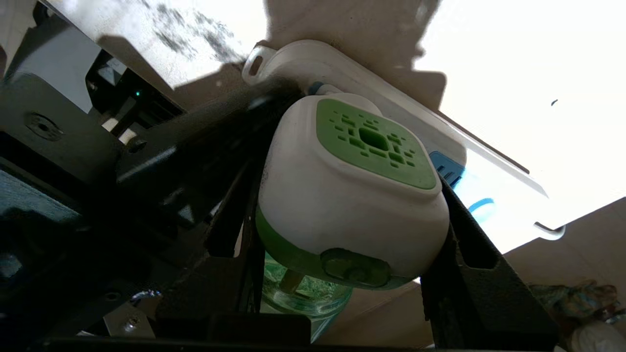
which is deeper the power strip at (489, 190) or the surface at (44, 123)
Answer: The power strip at (489, 190).
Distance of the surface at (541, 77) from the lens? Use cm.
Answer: Approximately 16cm.
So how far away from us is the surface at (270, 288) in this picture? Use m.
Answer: Approximately 0.11m.
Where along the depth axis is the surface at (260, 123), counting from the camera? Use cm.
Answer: Approximately 12cm.
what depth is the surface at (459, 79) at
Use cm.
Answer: Approximately 17cm.
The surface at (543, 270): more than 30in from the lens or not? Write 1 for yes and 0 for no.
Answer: 1
